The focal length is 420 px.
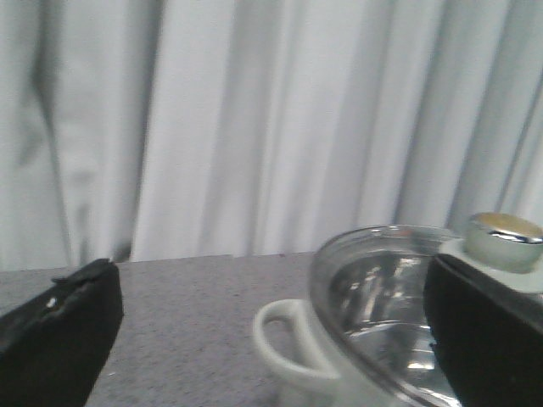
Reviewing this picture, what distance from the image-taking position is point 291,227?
2.071 feet

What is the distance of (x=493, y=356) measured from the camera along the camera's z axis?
8.5cm

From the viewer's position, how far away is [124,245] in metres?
0.570

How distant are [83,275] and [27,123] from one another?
1.485ft

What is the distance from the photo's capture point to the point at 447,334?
0.340 feet

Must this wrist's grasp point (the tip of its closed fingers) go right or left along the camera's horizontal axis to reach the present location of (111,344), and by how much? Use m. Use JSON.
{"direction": "left", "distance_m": 0.041}

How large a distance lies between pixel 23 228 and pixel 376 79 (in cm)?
48.8

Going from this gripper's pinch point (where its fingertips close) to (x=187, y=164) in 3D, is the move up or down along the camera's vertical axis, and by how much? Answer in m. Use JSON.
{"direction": "up", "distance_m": 0.061}

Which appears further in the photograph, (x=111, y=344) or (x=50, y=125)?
(x=50, y=125)

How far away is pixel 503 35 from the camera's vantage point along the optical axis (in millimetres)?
643

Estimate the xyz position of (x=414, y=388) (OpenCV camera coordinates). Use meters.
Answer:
(0.068, 0.097, 0.203)

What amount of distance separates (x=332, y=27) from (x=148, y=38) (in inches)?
8.78

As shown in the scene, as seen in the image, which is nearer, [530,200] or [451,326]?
[451,326]

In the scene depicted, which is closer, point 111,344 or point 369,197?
point 111,344

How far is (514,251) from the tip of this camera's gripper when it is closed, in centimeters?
19.6

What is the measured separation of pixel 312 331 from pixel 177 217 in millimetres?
354

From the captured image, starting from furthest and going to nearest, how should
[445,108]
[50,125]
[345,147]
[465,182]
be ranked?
[465,182] > [445,108] > [345,147] > [50,125]

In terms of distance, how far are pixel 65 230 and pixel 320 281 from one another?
1.267 feet

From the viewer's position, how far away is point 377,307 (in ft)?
1.259

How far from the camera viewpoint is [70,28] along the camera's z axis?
1.557 feet

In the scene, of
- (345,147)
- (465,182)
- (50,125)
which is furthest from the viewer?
(465,182)

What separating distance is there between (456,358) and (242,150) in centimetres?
48.7

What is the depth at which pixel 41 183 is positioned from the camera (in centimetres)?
50.1

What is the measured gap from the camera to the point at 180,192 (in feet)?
1.817

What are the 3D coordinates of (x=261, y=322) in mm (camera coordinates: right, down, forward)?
(-6, 84, 257)

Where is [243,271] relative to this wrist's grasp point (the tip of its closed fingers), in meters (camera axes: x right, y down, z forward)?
(-0.038, 0.081, 0.442)

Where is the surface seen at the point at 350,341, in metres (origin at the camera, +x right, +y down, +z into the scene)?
(0.043, 0.084, 0.229)
